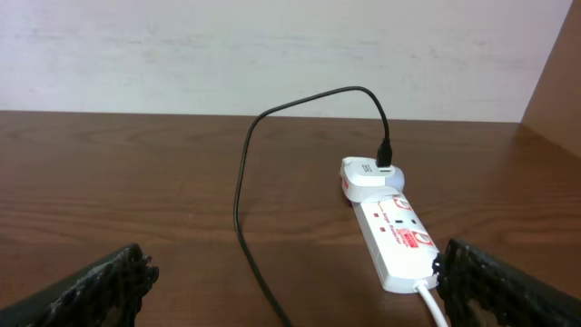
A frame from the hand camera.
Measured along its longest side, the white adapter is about 15.0 centimetres.
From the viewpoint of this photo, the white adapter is 28.4 centimetres away.
